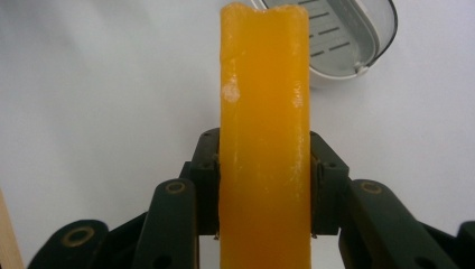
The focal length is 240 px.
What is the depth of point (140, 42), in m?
0.234
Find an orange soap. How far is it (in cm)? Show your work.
Pixel: (264, 138)
Opposite edges: (221, 136), (308, 136)
Size in pixels = 308 − 221 = 87 px
True size ≈ 2.9 cm
Depth = focal length × true size / size in pixels = 240 × 2.9 / 87 = 8.0 cm
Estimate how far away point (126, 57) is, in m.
0.230
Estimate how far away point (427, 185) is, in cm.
20.8
